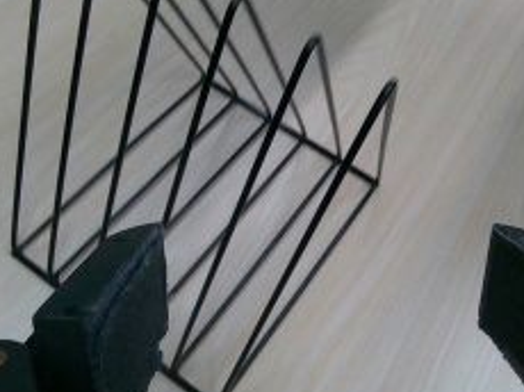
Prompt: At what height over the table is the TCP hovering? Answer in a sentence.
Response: The fingertips are 19.7 centimeters off the table.

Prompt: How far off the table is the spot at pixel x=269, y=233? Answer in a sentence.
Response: Relative to the table, the height of the spot at pixel x=269, y=233 is 0.0 centimeters.

